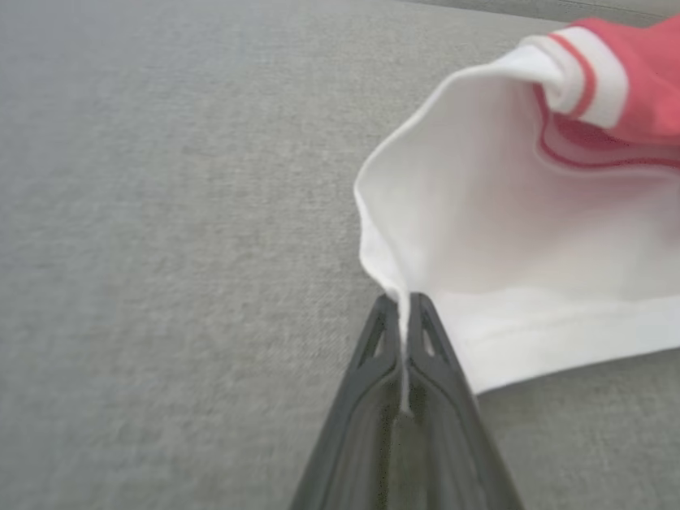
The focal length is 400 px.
Give me the depth of point (x=146, y=435). Roughly is fine.
Relative to the camera, point (x=146, y=435) sits at a depth of 92 millimeters.

Could you estimate how much farther point (x=207, y=53) is from the camera than point (x=437, y=267)? Roughly is fine.
From the viewpoint, point (x=207, y=53) is farther than point (x=437, y=267) by approximately 92 millimeters.

Where along the depth axis is point (x=677, y=391), counting from the camera? Roughly is fine.
Point (x=677, y=391) sits 92 millimeters from the camera.

How far would I have to move to get from point (x=625, y=334) to point (x=638, y=294) in a straight line? Roughly is fine.
The distance from point (x=625, y=334) to point (x=638, y=294) is 14 millimeters.

please estimate depth for point (x=474, y=217)
Roughly is fine.
In camera coordinates, point (x=474, y=217) has a depth of 108 millimeters.

